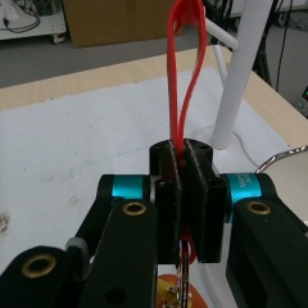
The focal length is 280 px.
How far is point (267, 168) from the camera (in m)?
0.214
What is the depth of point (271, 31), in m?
1.982
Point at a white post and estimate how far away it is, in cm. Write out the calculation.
Position in the image: (242, 63)
Opposite edges: (227, 70), (249, 77)
Span in pixels = √((249 − 227)² + (77 − 70)²) = 23 px
Physical span ≈ 2.1 cm
Depth = focal length × physical span / span in pixels = 280 × 2.1 / 23 = 25.6 cm
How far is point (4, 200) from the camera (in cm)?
29.0
